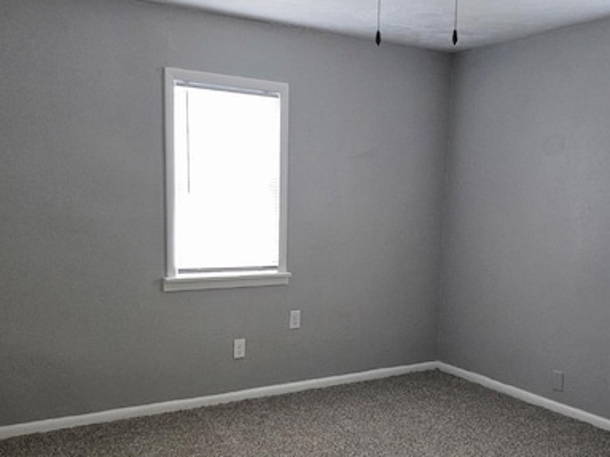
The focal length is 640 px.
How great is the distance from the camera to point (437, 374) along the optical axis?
4739 mm

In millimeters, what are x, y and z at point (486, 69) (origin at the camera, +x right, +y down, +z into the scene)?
(1294, -1125, 4544)

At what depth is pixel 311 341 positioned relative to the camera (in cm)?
440

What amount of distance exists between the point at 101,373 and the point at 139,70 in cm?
175

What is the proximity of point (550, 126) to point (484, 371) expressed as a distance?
1778mm

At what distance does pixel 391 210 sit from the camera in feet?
15.3

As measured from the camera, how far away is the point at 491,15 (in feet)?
12.3

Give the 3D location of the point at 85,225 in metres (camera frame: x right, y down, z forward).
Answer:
(-1.22, -0.01, 3.64)

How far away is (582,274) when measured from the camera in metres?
3.84

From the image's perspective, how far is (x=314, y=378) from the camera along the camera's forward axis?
4426mm

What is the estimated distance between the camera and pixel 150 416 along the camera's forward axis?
3.81 metres

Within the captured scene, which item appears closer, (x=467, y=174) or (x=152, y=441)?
(x=152, y=441)

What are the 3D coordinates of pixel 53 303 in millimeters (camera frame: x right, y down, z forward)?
(-1381, 418, 3575)

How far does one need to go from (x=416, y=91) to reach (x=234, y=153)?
4.98 feet

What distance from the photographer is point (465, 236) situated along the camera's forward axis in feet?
15.4

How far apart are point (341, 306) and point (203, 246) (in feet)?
3.67

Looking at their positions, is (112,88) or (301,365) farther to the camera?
(301,365)

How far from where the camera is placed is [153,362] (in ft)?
12.6

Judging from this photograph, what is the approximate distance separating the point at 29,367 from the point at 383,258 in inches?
95.8

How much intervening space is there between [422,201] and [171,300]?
2.04 metres
